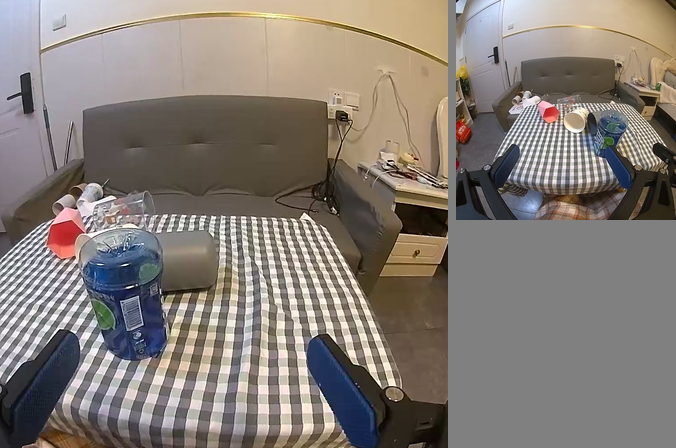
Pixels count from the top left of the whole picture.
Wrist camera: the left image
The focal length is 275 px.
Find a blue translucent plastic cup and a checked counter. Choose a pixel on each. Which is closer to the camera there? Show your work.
Blue translucent plastic cup: pixel (126, 293), depth ≈ 20.3 cm
Checked counter: pixel (262, 347), depth ≈ 25.0 cm
Depths: 20.3 < 25.0
Answer: blue translucent plastic cup
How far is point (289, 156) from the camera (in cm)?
109.1
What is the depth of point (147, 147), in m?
1.179
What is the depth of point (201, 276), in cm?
30.8
